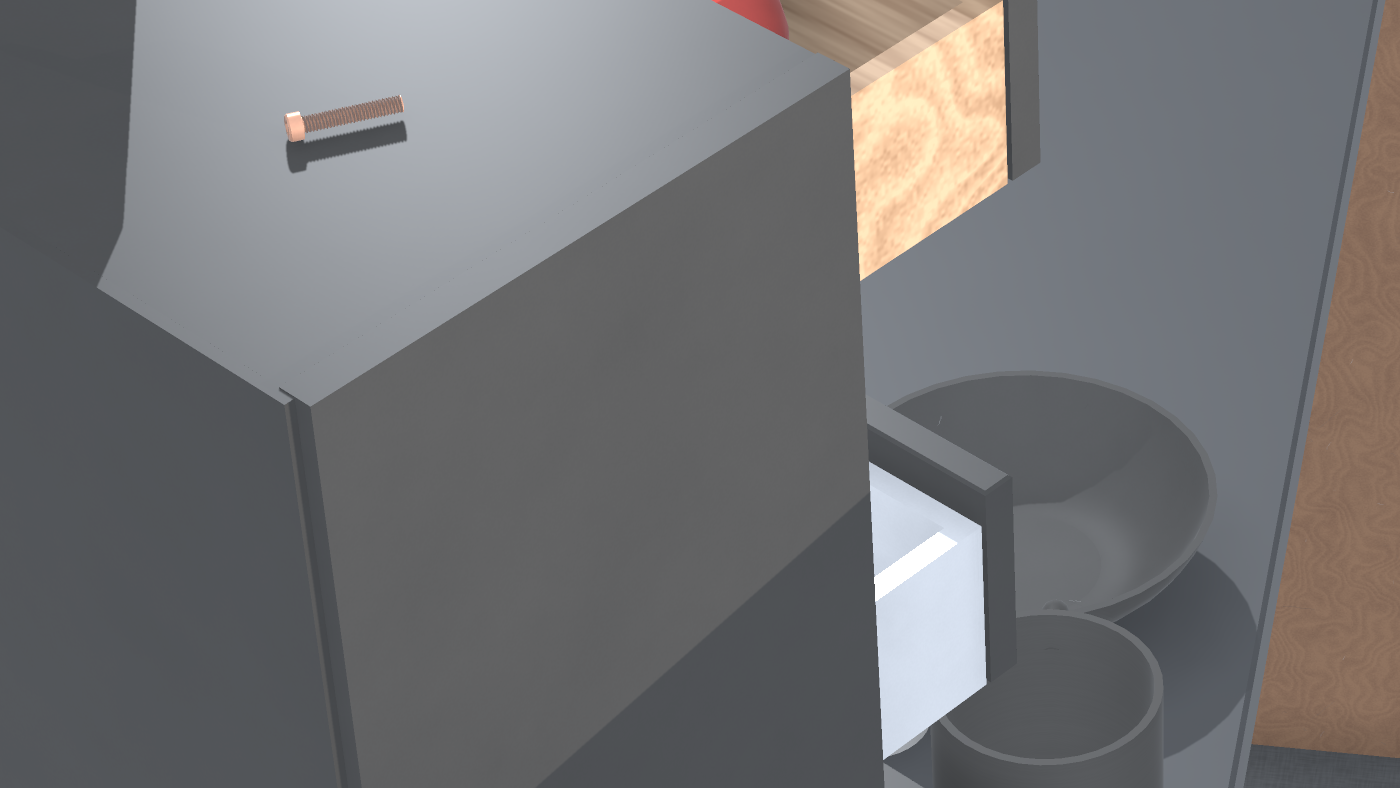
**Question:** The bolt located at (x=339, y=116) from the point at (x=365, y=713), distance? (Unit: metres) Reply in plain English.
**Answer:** The vector from the bolt located at (x=339, y=116) to the point at (x=365, y=713) has a length of 0.16 m.

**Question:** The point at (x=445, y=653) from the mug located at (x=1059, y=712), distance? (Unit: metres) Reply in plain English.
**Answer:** The vector from the point at (x=445, y=653) to the mug located at (x=1059, y=712) has a length of 0.48 m.

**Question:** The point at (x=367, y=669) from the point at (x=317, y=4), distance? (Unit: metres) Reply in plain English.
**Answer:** The vector from the point at (x=367, y=669) to the point at (x=317, y=4) has a length of 0.20 m.

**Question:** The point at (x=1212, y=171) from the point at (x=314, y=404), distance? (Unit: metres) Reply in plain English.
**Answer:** The vector from the point at (x=1212, y=171) to the point at (x=314, y=404) has a length of 0.92 m.

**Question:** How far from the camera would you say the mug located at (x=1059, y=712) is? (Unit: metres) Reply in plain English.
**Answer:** Along the camera's viewing axis, the mug located at (x=1059, y=712) is 1.79 m out.

